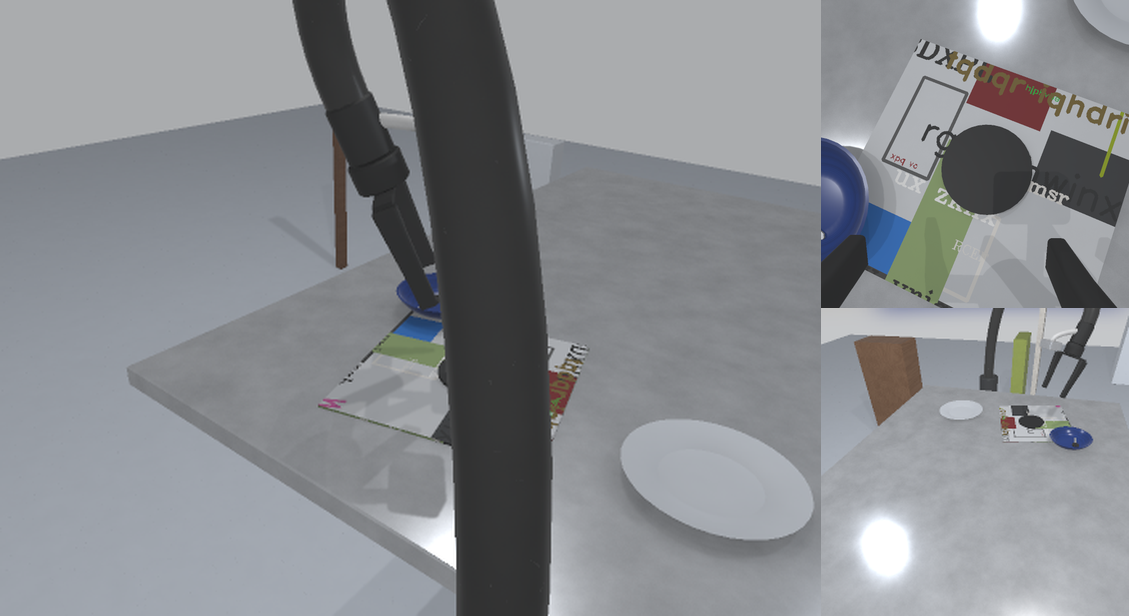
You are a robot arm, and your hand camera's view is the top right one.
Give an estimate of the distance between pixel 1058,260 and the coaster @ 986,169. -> about 0.136 m
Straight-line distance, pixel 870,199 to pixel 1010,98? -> about 0.178 m
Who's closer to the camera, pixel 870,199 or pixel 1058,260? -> pixel 1058,260
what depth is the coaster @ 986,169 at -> about 0.238 m
